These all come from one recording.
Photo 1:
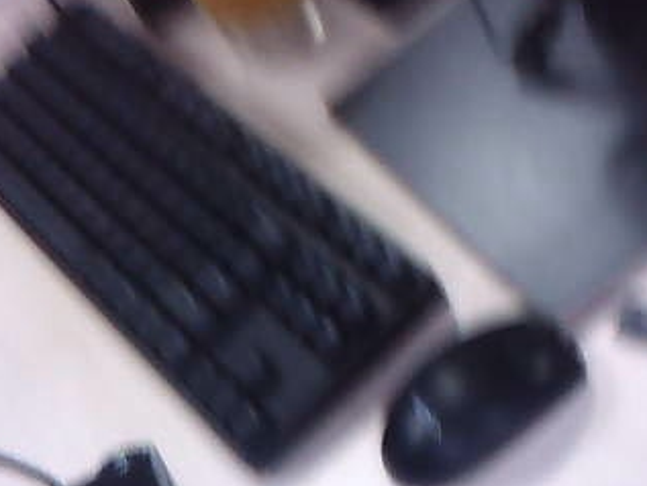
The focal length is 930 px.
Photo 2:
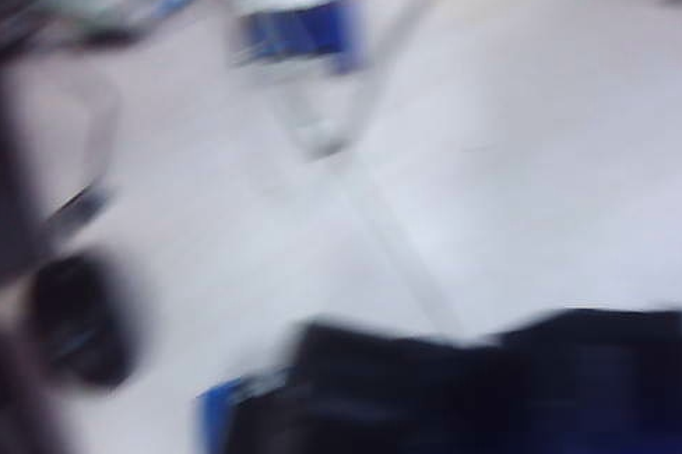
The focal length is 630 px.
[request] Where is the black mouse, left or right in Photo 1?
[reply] Right.
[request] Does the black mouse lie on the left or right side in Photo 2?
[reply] Left.
